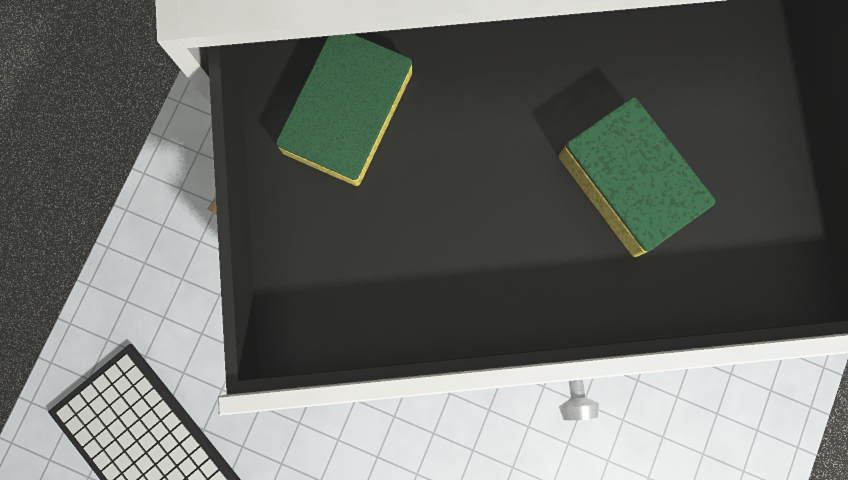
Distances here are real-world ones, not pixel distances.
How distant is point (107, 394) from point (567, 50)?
27.89 inches

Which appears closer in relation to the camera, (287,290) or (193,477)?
(287,290)

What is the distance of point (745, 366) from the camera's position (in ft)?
3.116

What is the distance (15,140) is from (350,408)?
120.0cm

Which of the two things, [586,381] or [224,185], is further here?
[586,381]

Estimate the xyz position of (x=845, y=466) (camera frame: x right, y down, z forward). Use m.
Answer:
(0.908, 0.488, 1.570)

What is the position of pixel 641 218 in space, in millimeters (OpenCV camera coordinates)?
(156, -15, 524)

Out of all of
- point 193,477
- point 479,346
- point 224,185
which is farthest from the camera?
point 193,477

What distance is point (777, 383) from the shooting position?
3.106ft

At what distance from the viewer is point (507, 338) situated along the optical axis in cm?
54.6

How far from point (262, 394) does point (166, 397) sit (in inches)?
20.68

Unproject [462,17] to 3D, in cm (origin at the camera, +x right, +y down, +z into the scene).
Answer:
(2.6, -14.9, 48.9)

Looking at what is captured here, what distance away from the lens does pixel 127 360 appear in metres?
0.929

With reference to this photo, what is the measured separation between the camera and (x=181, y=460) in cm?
91.2

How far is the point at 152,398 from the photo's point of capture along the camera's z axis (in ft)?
3.026

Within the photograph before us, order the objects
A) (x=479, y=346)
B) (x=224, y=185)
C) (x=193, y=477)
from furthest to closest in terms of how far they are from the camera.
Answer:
(x=193, y=477) > (x=479, y=346) > (x=224, y=185)

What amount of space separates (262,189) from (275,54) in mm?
110

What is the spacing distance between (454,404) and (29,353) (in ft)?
3.666

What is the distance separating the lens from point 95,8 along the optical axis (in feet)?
5.646

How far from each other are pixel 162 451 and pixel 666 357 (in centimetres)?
68.4

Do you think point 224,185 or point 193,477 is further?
point 193,477

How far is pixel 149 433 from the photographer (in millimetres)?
916

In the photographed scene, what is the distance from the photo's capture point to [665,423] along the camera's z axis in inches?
36.93
